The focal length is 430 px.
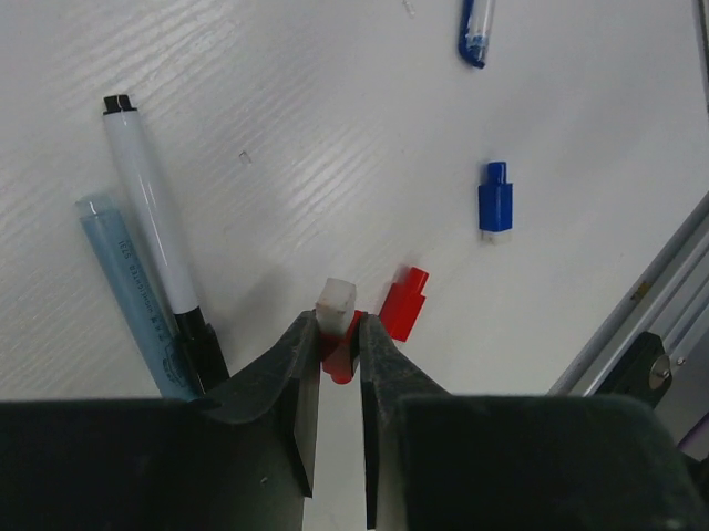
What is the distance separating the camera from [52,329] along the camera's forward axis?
136 mm

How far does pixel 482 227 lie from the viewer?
0.218m

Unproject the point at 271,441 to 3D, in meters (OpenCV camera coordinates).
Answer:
(-0.013, 0.025, 0.064)

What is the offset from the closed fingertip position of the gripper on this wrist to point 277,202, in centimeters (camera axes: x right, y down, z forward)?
(-2.4, -4.2, 1.4)

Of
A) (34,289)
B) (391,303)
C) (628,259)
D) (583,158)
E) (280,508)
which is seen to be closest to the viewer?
(280,508)

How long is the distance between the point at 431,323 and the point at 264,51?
0.142 m

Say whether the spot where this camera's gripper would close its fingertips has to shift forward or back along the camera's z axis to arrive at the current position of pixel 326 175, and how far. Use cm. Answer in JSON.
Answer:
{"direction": "forward", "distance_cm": 2.2}

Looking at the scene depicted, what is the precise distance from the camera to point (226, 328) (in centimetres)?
16.5

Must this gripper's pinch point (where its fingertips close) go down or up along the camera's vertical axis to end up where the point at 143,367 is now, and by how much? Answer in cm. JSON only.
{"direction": "down", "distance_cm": 1.8}

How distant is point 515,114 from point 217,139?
147mm

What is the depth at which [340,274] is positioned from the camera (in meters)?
0.185

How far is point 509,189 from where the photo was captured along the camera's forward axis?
21.0 cm

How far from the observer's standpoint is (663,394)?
0.363m

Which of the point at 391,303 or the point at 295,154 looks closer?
the point at 295,154

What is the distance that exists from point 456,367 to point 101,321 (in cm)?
17.2

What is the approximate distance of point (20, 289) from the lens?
5.10 inches

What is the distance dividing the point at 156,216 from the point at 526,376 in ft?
0.760

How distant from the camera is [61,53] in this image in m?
0.121

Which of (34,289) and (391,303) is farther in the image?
(391,303)

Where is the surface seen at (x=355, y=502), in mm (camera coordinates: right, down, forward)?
(-1, 119, 222)

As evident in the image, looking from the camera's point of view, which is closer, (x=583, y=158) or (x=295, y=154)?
(x=295, y=154)

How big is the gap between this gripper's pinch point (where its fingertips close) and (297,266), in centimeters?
3.6

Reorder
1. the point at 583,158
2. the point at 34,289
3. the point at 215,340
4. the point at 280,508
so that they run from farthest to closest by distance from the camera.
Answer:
the point at 583,158 → the point at 215,340 → the point at 34,289 → the point at 280,508

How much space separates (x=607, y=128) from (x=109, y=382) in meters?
0.285

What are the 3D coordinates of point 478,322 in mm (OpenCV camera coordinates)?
(66, 28, 236)

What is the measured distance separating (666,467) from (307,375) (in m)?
0.081

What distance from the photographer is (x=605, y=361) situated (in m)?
0.318
